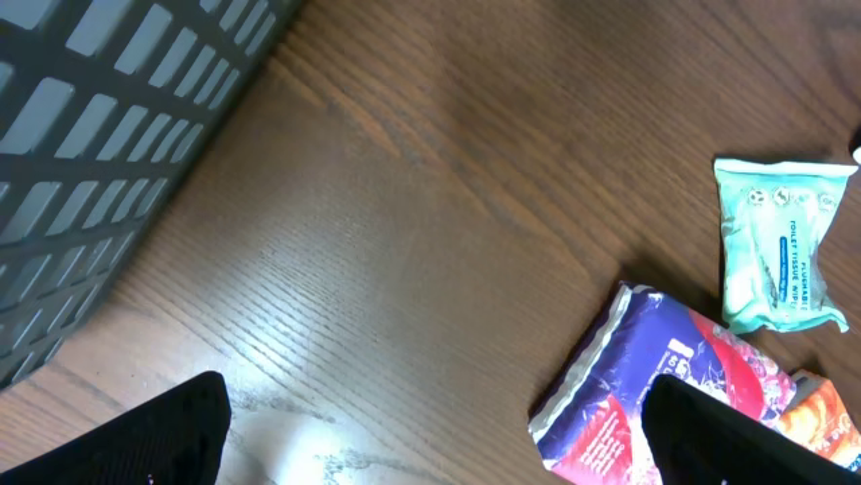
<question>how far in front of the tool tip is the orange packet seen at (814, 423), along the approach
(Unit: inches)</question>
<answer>5.9 in in the pointing direction.</answer>
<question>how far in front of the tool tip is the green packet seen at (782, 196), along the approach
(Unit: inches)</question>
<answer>8.1 in in the pointing direction.</answer>
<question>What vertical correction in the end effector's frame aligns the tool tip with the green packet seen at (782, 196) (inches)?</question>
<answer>The gripper's vertical error to the green packet seen at (782, 196), expressed in its own frame, is 1.1 in down.</answer>
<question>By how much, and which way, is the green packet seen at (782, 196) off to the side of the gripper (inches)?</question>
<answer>My estimate is 9.3 in right.</answer>
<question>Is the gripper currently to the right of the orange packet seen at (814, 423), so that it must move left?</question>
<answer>Nope.</answer>
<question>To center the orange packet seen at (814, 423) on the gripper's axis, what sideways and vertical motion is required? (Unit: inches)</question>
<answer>The gripper should go 10.6 in right and 7.0 in down.</answer>
